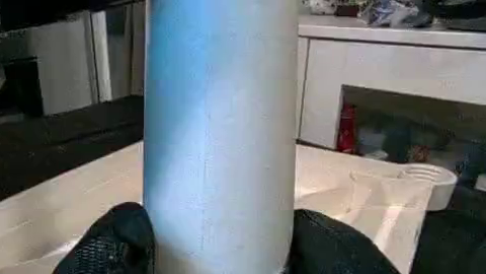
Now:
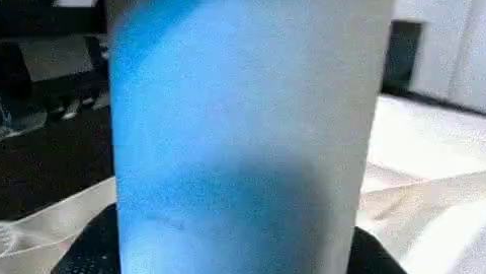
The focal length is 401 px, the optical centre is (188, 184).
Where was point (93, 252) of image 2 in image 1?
on the gripper
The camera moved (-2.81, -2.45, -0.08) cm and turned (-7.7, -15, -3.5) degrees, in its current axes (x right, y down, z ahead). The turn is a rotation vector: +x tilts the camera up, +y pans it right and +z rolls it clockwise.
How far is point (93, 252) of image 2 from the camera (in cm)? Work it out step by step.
Same point in image 1: it moves with the camera, so can't triangulate
Depth ≈ 7.9 cm
